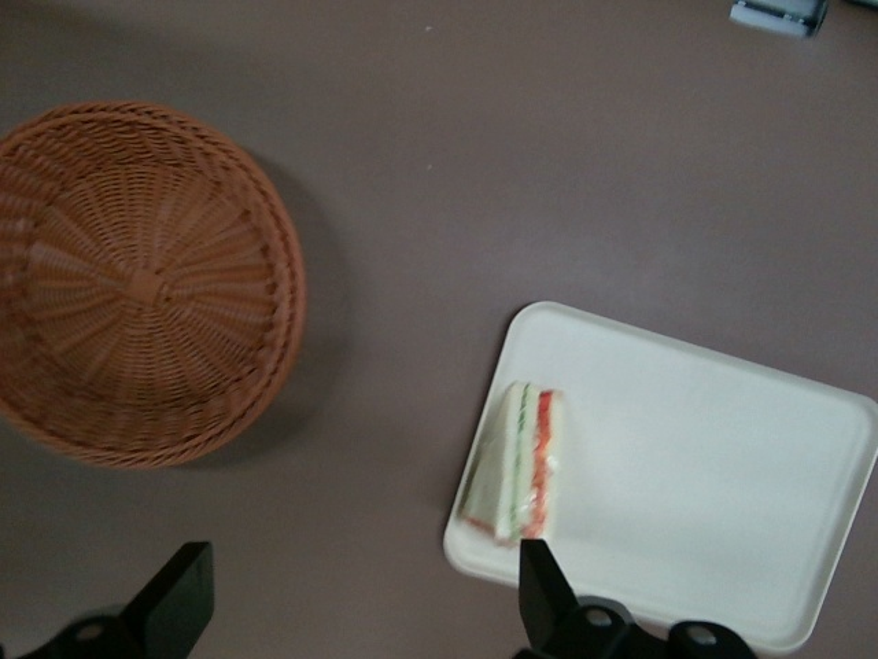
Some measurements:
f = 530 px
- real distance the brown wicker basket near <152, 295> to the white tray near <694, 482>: 20.6 inches
